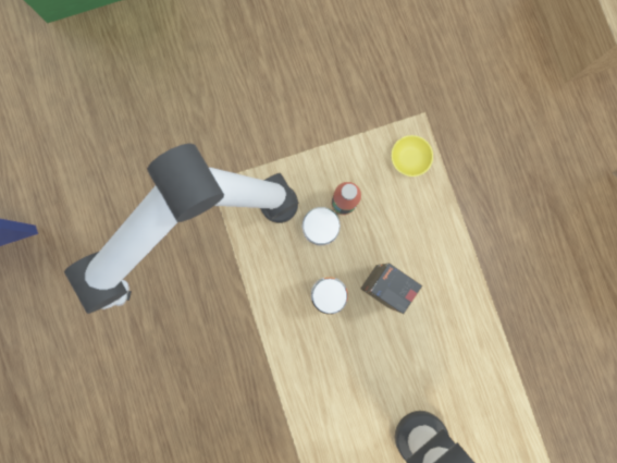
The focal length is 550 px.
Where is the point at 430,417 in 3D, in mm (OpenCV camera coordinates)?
(260, 397, 1173)

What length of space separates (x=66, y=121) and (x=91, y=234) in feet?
1.553

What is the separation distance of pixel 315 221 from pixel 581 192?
146.0 centimetres

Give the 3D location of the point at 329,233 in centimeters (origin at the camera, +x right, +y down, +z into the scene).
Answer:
(4.5, 0.5, 120.5)

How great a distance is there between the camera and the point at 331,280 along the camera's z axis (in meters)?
1.090

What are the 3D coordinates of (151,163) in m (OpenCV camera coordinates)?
(-0.183, -0.079, 0.636)

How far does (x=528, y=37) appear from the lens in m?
2.234

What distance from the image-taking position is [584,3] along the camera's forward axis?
193.3 centimetres

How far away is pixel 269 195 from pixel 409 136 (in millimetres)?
431

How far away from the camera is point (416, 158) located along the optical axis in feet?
4.103

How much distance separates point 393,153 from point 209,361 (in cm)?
126.0

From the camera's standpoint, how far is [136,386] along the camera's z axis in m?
2.115

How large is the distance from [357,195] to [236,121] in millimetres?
1218

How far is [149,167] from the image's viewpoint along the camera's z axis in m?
0.641

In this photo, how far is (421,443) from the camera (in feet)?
3.535

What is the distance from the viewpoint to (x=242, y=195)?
31.77 inches

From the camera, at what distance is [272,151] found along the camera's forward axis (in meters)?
2.192

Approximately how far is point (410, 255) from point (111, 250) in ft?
2.305
